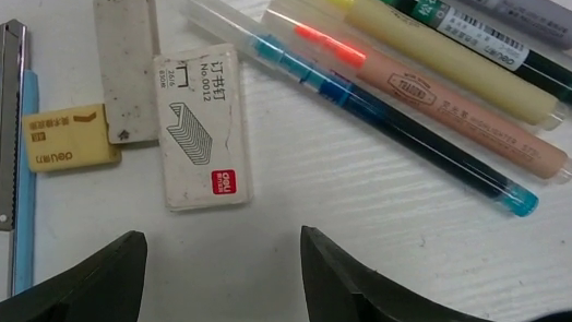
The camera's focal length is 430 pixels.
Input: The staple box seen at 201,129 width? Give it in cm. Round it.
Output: about 3 cm
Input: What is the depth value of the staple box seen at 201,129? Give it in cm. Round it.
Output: about 15 cm
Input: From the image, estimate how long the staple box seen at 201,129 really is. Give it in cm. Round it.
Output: about 5 cm
